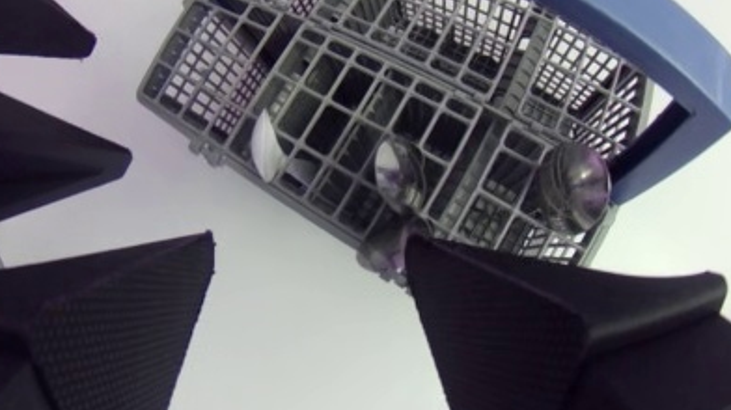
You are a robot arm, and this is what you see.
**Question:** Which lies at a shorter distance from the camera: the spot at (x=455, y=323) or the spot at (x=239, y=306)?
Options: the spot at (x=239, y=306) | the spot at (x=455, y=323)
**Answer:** the spot at (x=455, y=323)

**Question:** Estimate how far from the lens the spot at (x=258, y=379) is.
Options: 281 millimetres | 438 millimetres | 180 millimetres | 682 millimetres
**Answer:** 281 millimetres

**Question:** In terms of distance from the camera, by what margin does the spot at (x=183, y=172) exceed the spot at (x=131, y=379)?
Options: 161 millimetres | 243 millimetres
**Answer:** 243 millimetres

